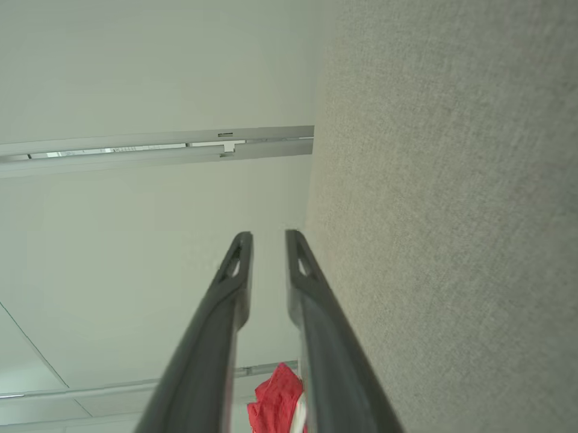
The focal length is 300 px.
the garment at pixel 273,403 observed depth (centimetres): 50.8
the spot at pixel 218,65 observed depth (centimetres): 61.7
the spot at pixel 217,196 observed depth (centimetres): 77.8
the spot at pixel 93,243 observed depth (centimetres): 78.2
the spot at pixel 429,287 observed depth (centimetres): 18.3
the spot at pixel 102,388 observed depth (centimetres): 115.9
